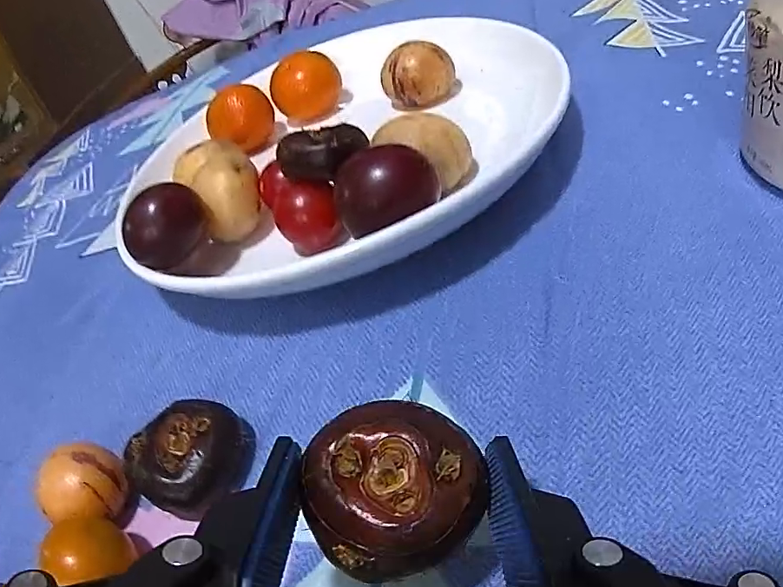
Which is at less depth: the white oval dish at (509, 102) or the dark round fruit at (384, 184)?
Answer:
The dark round fruit.
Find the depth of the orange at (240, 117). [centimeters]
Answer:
30.7 cm.
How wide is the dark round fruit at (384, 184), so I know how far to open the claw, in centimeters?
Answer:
3.8 cm.
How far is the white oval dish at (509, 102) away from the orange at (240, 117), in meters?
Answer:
0.163 m.
